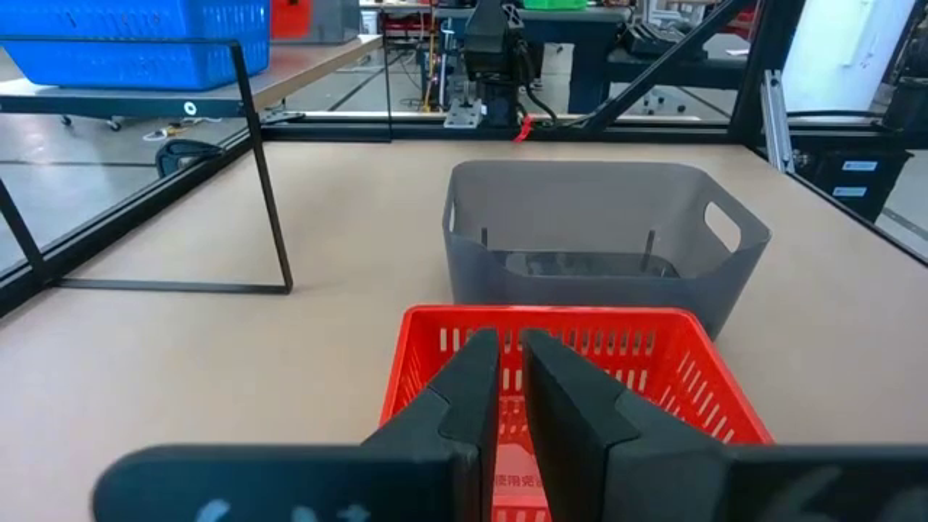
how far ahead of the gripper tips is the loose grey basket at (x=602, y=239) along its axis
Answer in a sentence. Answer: For the fingertips to be even with the loose grey basket at (x=602, y=239), the arm must advance 0.308 m.
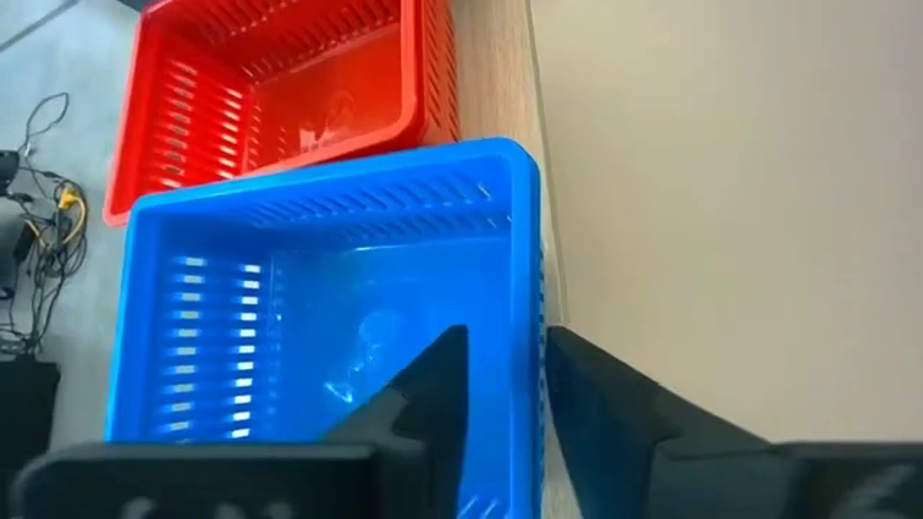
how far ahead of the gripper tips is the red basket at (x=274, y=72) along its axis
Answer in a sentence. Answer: For the fingertips to be even with the red basket at (x=274, y=72), the arm must advance 0.179 m.
